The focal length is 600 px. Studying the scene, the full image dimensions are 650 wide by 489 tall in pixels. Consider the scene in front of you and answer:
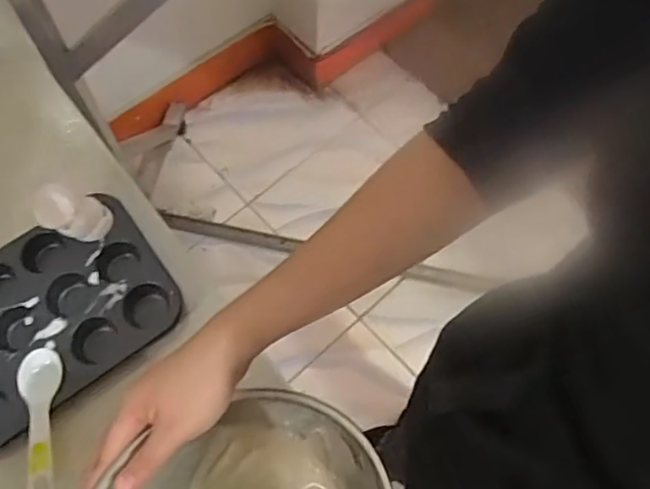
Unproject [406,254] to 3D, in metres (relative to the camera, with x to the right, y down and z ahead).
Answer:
(0.056, 0.006, 0.422)

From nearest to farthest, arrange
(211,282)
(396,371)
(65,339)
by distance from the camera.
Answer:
(65,339) → (396,371) → (211,282)

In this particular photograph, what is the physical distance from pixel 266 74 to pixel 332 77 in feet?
0.59

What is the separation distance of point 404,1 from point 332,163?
454mm

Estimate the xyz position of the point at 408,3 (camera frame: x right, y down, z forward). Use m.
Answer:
(0.214, -0.621, 1.548)

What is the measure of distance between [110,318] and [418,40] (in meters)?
1.27

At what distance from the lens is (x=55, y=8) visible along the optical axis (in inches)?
32.73

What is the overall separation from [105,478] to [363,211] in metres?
0.24

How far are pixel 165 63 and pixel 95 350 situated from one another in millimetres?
985

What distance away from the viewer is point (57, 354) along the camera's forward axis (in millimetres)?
587

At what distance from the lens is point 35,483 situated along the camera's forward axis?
0.54 metres

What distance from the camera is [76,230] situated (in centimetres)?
62.2

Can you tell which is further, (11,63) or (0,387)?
(11,63)

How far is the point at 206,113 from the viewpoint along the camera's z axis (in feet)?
5.19

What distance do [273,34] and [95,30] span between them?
0.74 m

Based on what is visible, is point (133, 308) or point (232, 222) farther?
point (232, 222)

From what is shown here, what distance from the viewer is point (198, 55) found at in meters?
1.45

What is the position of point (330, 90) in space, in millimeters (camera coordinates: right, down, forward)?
(12, -419, 1632)

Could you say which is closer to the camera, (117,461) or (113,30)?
(117,461)

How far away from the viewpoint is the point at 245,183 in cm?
150.4

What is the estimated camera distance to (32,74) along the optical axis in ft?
2.54

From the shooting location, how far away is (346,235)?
16.23 inches

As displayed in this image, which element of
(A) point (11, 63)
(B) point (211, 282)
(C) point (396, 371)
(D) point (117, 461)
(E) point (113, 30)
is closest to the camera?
(D) point (117, 461)
